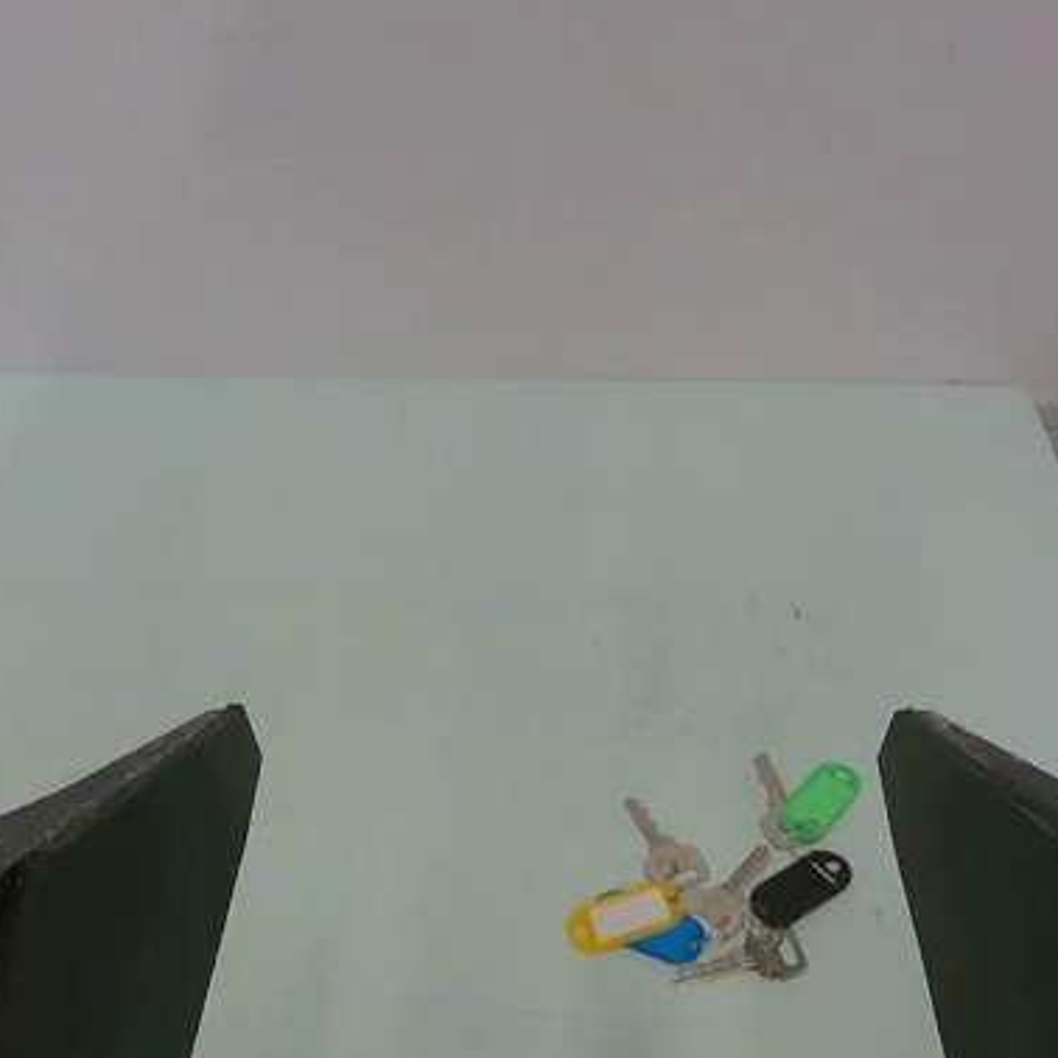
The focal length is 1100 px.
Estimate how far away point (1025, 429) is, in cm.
69.9
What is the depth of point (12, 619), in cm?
59.3
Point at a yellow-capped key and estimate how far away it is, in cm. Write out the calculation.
Location: (614, 922)
Edge pixels: (568, 936), (677, 900)
Apparent span = sqrt((677 - 568)^2 + (936 - 900)^2) = 115 px
Physical span: about 4.6 cm
Distance = focal length * physical span / apparent span = 1100 * 4.6 / 115 = 44.0 cm
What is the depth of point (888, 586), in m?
0.592
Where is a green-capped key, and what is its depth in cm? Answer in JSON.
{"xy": [827, 796], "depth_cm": 48.6}
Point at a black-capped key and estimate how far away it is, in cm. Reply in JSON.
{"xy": [807, 880], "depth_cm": 45.3}
